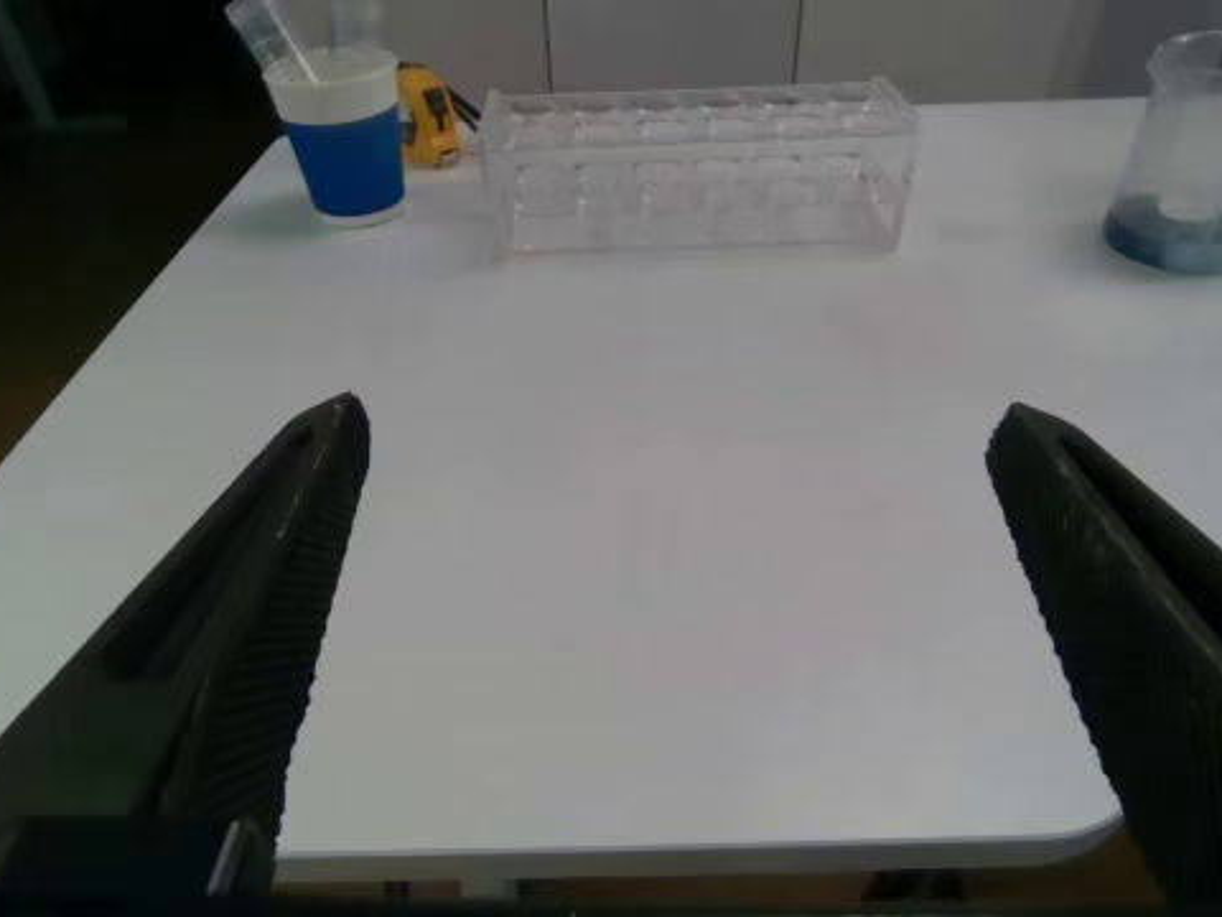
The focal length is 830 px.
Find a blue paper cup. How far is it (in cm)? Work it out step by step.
Pixel: (337, 113)
Endpoints: (329, 52), (341, 225)
Apparent size = √((341 - 329)² + (225 - 52)²) = 173 px
Physical size ≈ 10.0 cm
Depth = focal length · physical size / apparent size = 830 · 10.0 / 173 = 48.0 cm
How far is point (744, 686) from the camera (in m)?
0.258
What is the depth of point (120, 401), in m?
0.390
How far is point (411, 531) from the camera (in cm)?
31.6
